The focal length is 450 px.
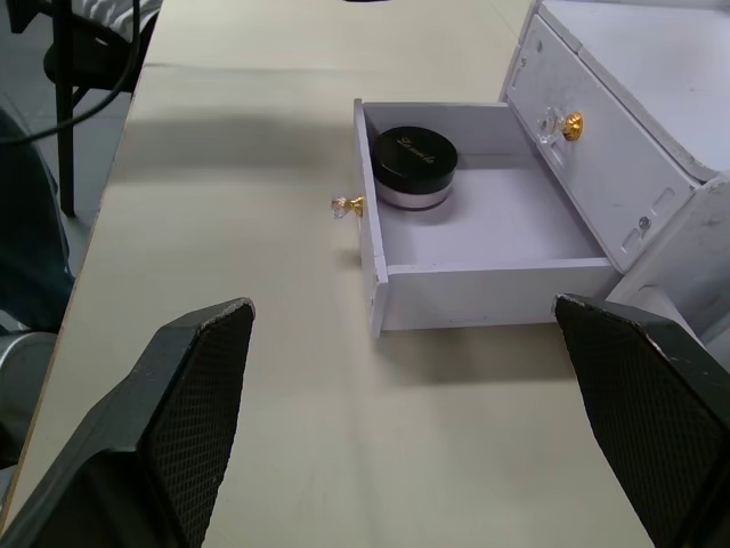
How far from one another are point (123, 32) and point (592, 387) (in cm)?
110.8

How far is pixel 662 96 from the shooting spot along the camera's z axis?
0.18m

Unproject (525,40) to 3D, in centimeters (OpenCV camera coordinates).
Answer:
(9.3, -13.4, 25.7)

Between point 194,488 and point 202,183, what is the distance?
0.26 m

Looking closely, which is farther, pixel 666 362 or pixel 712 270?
pixel 712 270

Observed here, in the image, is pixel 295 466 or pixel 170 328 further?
pixel 295 466

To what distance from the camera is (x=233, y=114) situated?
351mm

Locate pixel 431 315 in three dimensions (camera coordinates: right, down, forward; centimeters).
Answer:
(3.4, 2.2, 22.4)

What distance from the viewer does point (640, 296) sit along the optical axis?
19.5 centimetres

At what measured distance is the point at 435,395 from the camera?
218 mm

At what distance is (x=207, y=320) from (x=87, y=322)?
7.37 inches

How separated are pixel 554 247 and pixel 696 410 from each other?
0.714ft

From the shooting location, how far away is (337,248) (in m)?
0.27

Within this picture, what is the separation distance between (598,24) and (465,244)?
0.437ft

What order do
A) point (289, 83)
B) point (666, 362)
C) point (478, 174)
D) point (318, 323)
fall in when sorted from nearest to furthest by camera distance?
point (666, 362) → point (318, 323) → point (478, 174) → point (289, 83)

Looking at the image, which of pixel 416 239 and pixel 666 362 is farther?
pixel 416 239

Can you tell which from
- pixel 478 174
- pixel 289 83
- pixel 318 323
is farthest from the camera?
pixel 289 83

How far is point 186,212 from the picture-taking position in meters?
0.28

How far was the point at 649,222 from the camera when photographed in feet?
0.58

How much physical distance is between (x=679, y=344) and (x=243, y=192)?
26.8 cm

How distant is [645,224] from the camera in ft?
0.59

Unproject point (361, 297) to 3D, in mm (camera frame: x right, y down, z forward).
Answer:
(-2, 14, 250)

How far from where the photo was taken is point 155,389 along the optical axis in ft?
0.20
